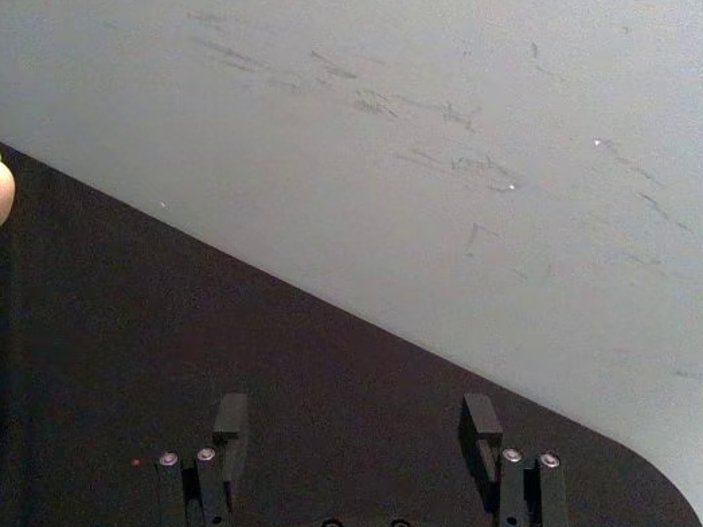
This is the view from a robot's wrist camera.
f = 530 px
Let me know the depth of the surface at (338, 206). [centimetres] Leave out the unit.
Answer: 42.7
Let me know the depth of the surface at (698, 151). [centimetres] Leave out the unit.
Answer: 35.0
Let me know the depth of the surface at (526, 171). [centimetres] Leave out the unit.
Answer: 38.1
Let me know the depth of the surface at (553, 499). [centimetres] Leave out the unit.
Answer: 12.7
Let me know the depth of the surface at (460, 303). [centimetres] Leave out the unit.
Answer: 43.5
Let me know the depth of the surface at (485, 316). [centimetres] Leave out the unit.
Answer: 43.4
